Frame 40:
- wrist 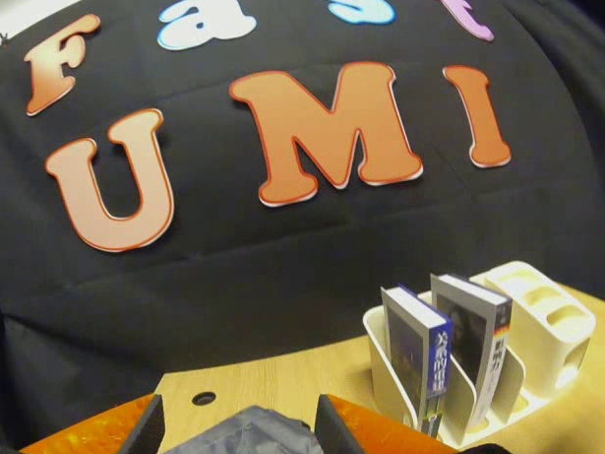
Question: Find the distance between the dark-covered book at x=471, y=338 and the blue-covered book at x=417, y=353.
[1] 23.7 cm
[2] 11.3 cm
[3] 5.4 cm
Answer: [2] 11.3 cm

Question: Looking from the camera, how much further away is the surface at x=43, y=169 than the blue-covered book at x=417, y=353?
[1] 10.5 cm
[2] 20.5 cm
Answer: [2] 20.5 cm

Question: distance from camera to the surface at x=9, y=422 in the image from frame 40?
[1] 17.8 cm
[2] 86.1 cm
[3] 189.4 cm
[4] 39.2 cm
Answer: [4] 39.2 cm

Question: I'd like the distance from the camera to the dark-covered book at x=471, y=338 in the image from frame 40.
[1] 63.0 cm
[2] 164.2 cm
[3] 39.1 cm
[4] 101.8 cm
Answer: [3] 39.1 cm

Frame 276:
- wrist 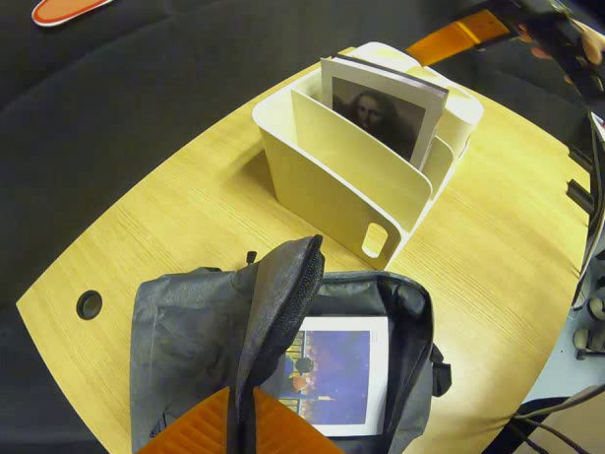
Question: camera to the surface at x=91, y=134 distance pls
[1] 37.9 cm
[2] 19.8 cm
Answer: [1] 37.9 cm

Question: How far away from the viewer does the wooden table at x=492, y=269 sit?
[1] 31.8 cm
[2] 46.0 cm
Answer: [2] 46.0 cm

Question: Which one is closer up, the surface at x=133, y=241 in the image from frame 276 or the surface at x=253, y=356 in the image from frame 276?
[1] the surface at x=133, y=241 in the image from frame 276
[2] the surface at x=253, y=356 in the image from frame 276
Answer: [2] the surface at x=253, y=356 in the image from frame 276

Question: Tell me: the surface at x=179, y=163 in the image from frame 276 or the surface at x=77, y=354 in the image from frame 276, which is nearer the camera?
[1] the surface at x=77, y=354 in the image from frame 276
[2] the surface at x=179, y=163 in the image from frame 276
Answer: [1] the surface at x=77, y=354 in the image from frame 276

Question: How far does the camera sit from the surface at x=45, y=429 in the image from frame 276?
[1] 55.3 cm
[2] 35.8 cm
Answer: [2] 35.8 cm

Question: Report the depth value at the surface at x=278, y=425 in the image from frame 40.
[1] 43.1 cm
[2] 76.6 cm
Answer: [1] 43.1 cm

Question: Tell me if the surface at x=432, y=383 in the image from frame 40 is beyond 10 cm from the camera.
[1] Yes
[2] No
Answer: [1] Yes

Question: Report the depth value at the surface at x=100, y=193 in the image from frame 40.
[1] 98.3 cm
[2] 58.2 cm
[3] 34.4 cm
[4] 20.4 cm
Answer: [2] 58.2 cm

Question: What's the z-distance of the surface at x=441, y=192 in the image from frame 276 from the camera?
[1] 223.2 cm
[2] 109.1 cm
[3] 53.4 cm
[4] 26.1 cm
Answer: [3] 53.4 cm

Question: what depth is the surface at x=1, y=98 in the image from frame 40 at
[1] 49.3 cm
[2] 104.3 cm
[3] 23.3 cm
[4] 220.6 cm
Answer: [1] 49.3 cm

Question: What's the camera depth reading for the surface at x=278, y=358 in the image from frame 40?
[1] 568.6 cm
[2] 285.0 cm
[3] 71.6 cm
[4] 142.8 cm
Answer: [3] 71.6 cm

